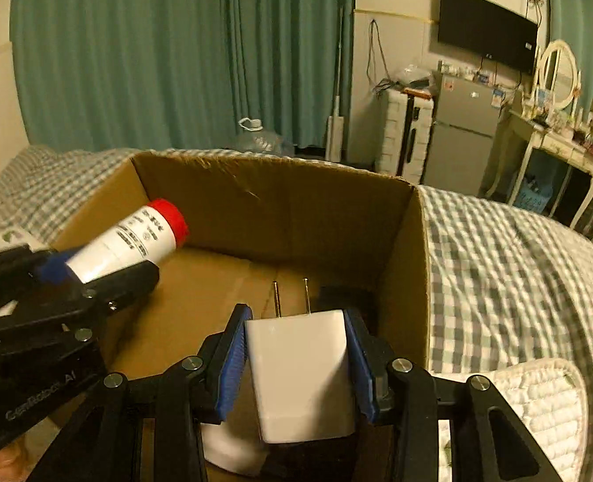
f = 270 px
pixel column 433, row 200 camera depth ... 31 cm
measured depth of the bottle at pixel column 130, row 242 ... 12 cm
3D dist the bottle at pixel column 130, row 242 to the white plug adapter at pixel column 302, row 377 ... 11 cm
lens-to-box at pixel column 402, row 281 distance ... 14 cm
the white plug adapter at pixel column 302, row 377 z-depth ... 9 cm
